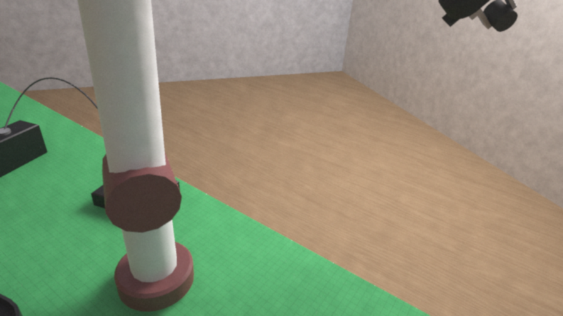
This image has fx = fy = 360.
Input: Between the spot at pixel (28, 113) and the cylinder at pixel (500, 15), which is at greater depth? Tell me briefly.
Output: Farther: the spot at pixel (28, 113)
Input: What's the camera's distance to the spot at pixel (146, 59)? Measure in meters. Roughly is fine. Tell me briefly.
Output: Roughly 0.3 meters from the viewpoint.
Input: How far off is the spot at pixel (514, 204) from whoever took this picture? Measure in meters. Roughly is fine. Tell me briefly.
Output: Estimated at 2.0 meters.
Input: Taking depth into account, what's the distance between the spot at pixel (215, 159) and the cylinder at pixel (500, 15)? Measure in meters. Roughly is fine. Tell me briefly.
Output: Best guess: 1.9 meters.
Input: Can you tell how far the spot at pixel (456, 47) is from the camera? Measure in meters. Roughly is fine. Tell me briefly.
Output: It's roughly 2.6 meters from the lens.
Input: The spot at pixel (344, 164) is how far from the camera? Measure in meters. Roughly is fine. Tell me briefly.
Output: About 2.3 meters.
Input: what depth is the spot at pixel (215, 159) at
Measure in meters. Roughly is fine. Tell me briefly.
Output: About 2.2 meters.
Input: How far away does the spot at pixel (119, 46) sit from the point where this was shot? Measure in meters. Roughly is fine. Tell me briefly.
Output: Approximately 0.3 meters.
